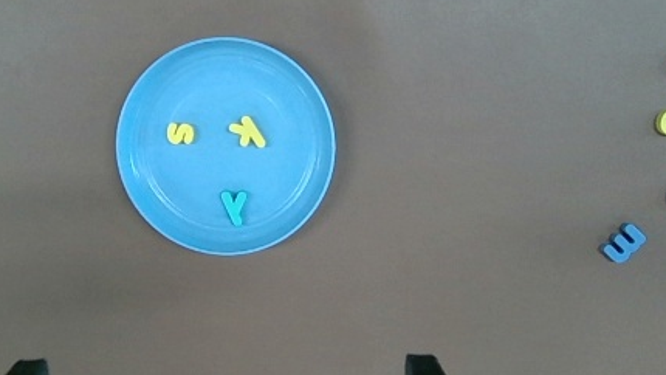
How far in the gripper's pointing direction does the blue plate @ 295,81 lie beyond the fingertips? Looks like 15.3 in.
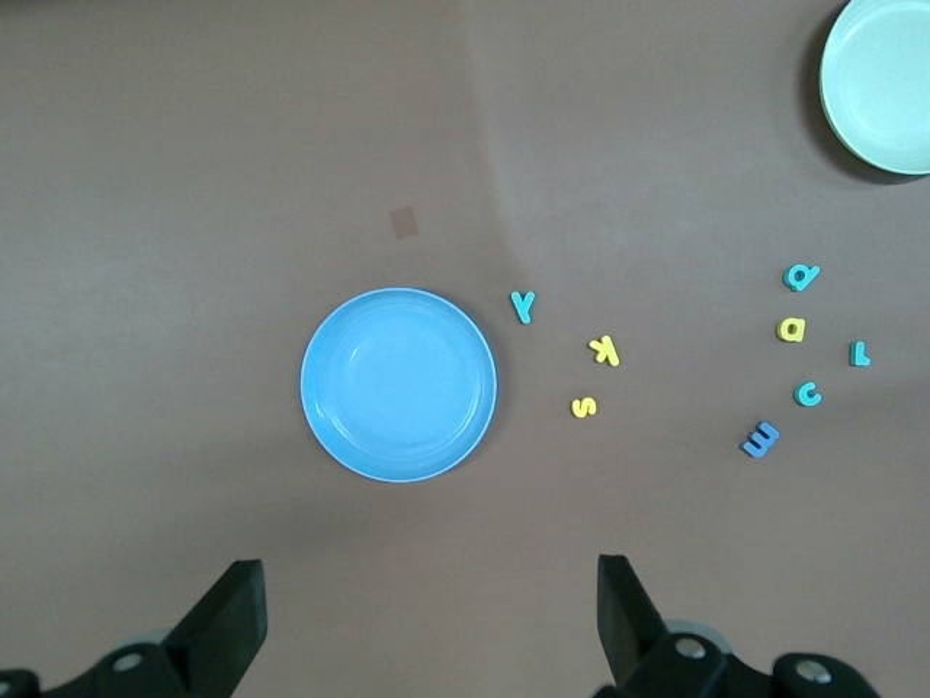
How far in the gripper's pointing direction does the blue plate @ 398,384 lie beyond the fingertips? Looks like 16.7 in.
